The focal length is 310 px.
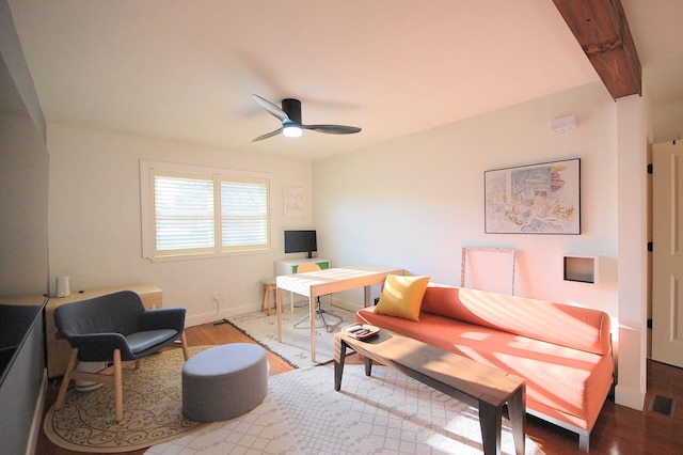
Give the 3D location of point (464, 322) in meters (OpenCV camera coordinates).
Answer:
(1.16, 0.89, 2.92)

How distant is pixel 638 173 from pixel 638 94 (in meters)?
0.56

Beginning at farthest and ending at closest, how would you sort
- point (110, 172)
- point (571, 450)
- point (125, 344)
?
point (110, 172)
point (125, 344)
point (571, 450)

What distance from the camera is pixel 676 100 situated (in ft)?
9.81

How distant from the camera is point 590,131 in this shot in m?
2.58

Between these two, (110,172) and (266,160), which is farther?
(266,160)

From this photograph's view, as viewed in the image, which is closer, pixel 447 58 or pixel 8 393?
pixel 8 393

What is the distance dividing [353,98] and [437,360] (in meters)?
2.22

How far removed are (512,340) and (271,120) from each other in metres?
3.03

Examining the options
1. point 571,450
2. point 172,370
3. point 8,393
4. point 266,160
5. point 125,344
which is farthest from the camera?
point 266,160

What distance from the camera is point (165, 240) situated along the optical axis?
4.05 meters

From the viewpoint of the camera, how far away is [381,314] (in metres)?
3.14

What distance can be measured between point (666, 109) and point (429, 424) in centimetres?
377

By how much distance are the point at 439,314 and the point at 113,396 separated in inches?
116

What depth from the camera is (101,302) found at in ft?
9.02

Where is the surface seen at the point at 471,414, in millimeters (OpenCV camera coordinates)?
(903, 1305, 2154)

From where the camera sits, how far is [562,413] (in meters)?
1.88

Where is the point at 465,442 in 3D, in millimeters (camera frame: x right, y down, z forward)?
(760, 1314, 1890)

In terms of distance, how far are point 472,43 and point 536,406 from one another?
2.35 metres

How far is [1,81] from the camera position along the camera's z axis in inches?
56.5

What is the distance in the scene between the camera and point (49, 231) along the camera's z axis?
3.29 meters

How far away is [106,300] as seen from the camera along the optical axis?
278 cm

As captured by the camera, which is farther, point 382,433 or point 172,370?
point 172,370
